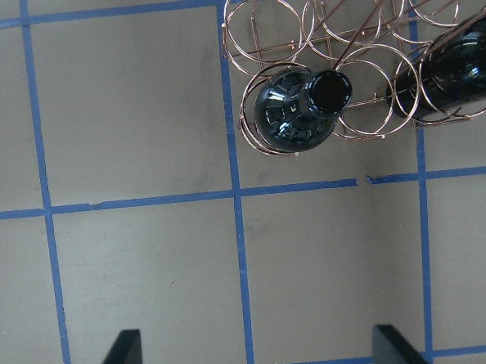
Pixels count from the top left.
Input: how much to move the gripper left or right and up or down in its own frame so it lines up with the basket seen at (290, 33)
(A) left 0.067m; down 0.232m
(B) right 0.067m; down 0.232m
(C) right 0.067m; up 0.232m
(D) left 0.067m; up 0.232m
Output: (C)
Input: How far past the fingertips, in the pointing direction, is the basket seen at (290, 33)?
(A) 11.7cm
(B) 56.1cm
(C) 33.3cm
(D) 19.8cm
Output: (C)
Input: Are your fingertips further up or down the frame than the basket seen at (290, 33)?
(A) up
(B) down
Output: (B)
